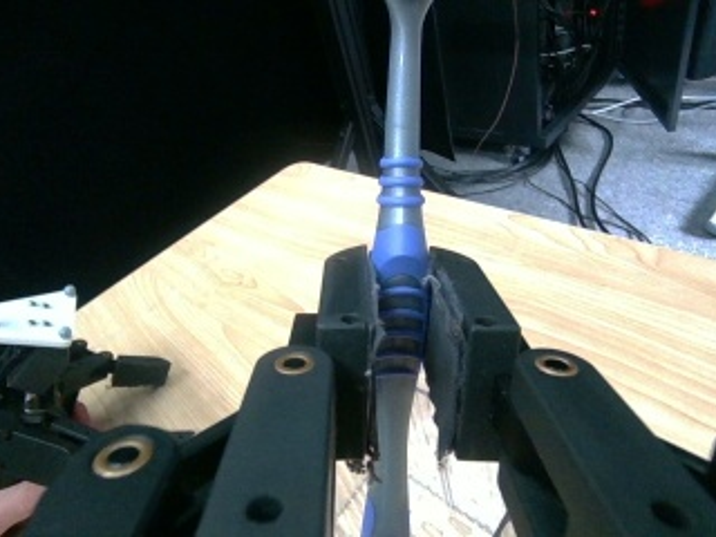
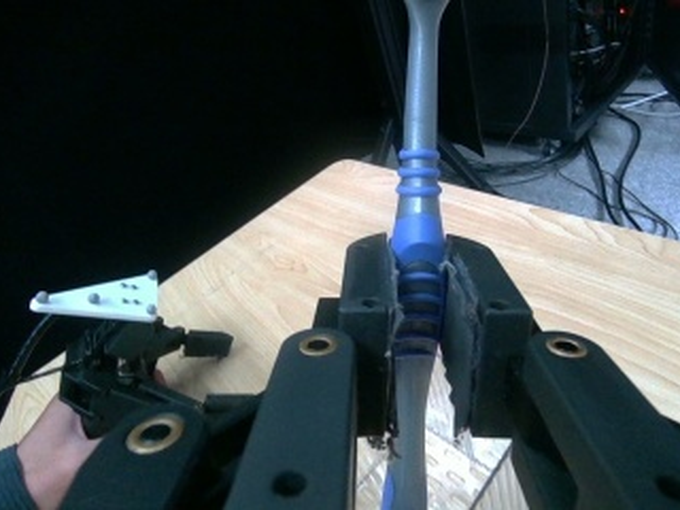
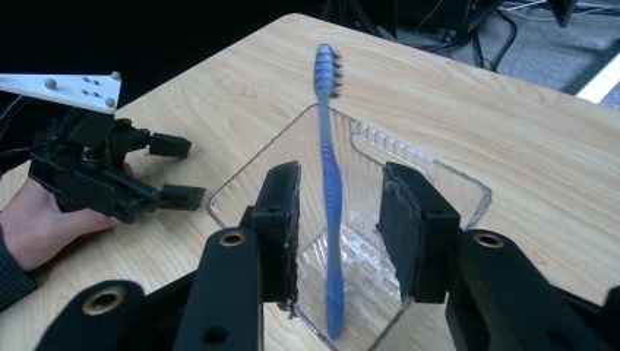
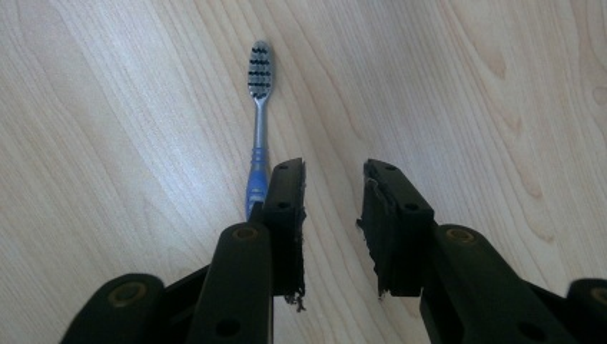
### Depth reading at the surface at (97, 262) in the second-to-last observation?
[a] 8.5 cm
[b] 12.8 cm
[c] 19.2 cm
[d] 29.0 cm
d

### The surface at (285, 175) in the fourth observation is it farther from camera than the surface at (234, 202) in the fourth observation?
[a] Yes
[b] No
b

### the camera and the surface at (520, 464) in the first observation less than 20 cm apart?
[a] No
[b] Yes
b

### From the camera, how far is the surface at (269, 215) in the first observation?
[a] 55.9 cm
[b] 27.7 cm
a

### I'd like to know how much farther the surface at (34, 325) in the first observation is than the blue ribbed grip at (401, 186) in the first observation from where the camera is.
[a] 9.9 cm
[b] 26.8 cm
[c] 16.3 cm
c

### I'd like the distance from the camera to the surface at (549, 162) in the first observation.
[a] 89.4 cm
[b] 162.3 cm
b

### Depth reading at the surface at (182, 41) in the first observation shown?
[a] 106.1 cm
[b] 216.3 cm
a

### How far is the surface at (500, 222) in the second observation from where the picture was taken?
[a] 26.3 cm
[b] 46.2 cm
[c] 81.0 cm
b

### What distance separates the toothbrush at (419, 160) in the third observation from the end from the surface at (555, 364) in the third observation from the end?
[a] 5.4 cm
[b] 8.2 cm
a

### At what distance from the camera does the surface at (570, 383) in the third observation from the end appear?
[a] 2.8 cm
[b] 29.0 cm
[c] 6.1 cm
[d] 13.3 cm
c

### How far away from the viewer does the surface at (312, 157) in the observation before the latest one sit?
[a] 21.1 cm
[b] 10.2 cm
a

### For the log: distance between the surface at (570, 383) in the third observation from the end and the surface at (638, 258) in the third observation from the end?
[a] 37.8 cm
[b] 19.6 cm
a

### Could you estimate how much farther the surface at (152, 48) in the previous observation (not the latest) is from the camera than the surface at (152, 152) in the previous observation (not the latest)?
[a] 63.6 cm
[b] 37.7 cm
a

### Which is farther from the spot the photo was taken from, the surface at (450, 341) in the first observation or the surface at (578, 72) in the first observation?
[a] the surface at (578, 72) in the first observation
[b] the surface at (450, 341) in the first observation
a

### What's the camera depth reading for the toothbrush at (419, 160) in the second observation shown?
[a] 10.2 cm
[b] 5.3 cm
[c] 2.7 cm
a

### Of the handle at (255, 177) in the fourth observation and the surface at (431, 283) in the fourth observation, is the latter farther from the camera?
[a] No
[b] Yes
a

